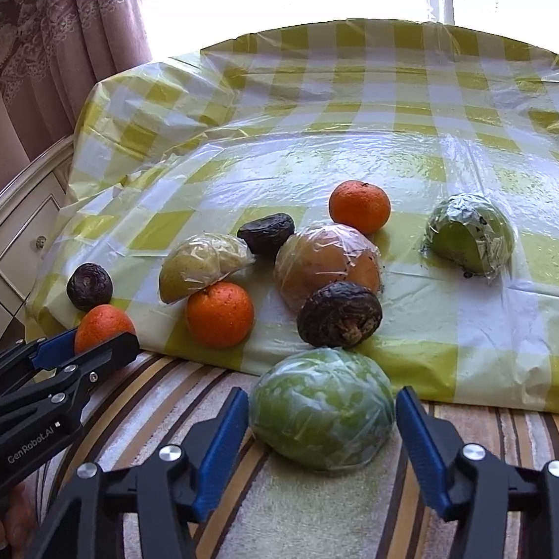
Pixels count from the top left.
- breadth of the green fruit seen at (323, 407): 5.4 centimetres.
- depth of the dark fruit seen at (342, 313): 13.3 centimetres.
